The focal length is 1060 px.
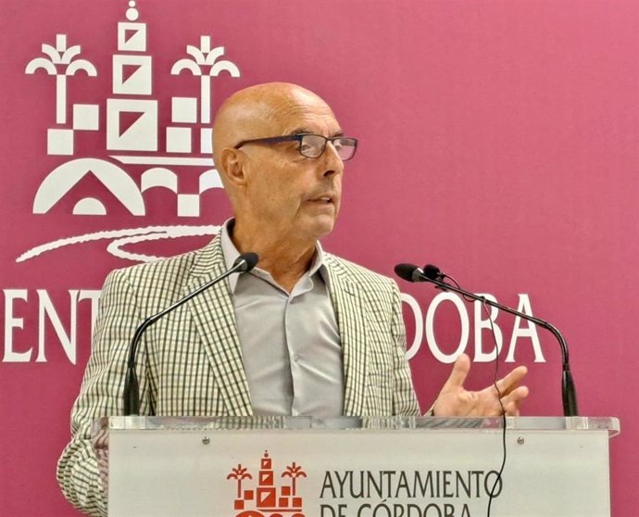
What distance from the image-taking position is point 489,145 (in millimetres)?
3131

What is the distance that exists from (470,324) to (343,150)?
76 centimetres

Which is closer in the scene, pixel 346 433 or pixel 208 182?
pixel 346 433

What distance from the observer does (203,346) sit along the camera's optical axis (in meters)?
2.46

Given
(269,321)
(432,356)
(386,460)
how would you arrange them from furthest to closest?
(432,356)
(269,321)
(386,460)

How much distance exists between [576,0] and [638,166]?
1.75 feet

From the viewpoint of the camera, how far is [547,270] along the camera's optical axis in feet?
10.2

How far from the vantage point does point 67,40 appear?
2.93 meters

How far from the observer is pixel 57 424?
287cm

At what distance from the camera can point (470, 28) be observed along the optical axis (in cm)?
314

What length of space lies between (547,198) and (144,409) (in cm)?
138

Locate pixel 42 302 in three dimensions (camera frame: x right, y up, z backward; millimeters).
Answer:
(-752, -119, -2873)

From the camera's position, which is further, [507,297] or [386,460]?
[507,297]

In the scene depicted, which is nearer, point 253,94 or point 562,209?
point 253,94

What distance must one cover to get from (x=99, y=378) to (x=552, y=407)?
4.46 ft

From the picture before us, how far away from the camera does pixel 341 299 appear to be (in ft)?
8.70

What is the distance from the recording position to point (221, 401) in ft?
7.96

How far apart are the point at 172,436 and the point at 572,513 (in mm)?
690

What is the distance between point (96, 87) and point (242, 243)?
0.66m

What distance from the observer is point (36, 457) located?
2.85m

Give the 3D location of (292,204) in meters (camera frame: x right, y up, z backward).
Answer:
(-0.07, 0.13, -2.57)

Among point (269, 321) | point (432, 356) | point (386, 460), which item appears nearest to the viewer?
point (386, 460)

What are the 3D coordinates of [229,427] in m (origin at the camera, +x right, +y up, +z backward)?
(-0.15, -0.28, -1.76)
